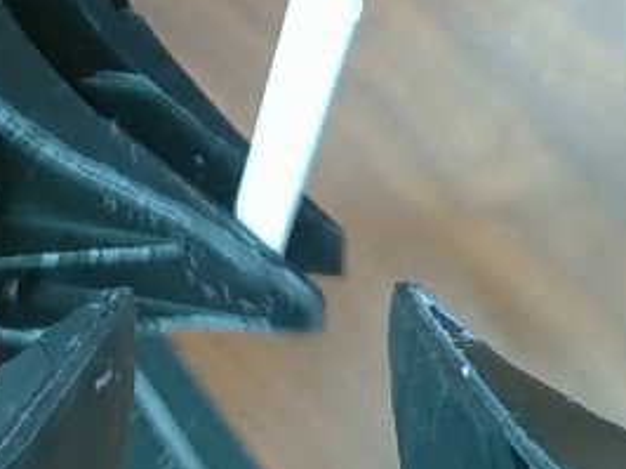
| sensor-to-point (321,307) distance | 21.6 cm |
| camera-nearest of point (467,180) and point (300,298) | point (300,298) |
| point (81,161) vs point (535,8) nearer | point (81,161) |
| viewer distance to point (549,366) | 37.0 cm |
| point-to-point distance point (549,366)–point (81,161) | 24.0 cm |
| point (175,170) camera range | 20.1 cm |
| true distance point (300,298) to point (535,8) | 23.2 cm |
